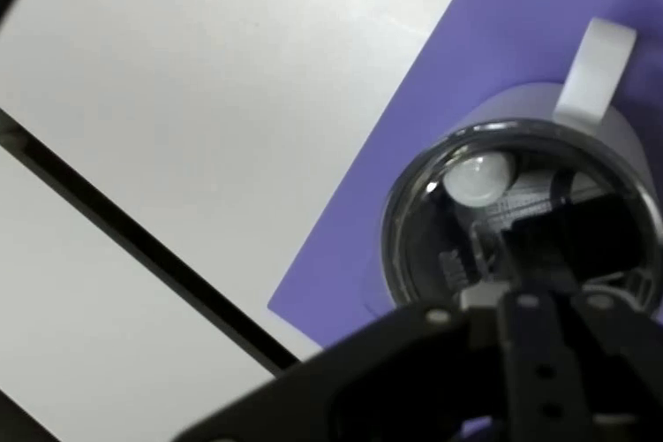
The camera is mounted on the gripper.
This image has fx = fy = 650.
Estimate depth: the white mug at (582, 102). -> 18.7 cm
